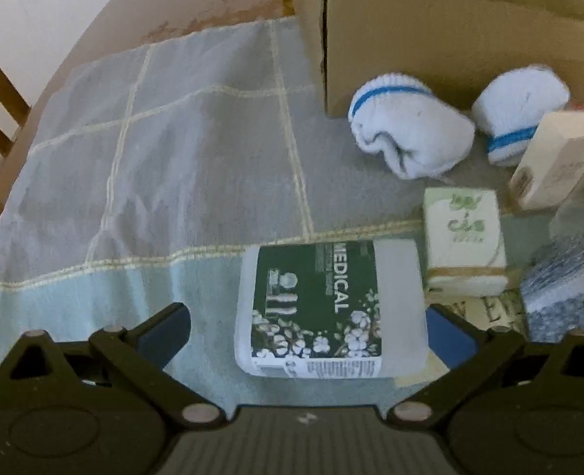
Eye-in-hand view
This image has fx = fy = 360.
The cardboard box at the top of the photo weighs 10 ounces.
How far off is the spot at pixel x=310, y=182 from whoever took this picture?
Maybe 24 cm.
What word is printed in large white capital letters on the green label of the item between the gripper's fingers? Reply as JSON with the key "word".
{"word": "MEDICAL"}
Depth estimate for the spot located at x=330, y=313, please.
Roughly 15 cm from the viewpoint.
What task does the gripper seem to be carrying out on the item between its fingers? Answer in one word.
Grasping
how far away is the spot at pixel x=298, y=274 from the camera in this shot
Around 16 cm.
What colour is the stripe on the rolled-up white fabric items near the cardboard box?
The stripe is blue.
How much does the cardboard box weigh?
The cardboard box weighs 10 ounces.
